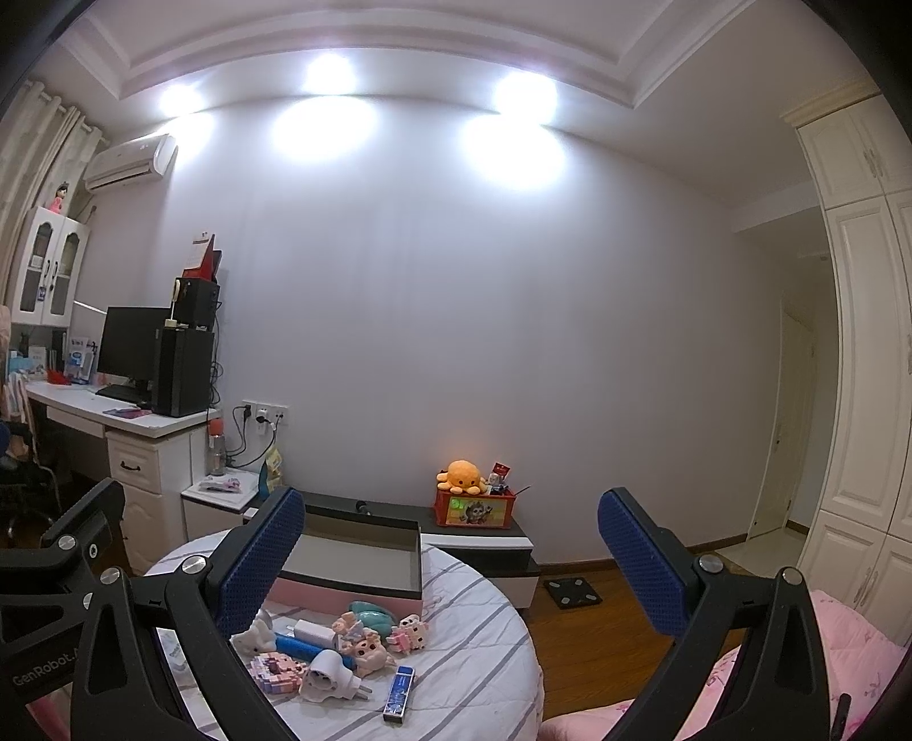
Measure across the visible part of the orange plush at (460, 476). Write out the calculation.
Actual span ≈ 19.8 cm
Endpoints: (438, 475), (484, 478)
Span in the image = √((484 - 438)² + (478 - 475)²) = 46 px
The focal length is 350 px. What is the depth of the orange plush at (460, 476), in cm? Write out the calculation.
Distance = focal length · actual span / span in the image = 350 · 19.8 / 46 = 150.7 cm
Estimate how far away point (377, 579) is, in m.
0.491
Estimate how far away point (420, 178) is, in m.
1.522
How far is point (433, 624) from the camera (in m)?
0.404
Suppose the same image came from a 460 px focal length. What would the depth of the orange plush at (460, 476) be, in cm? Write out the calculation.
Distance = focal length · actual span / span in the image = 460 · 19.8 / 46 = 198.0 cm
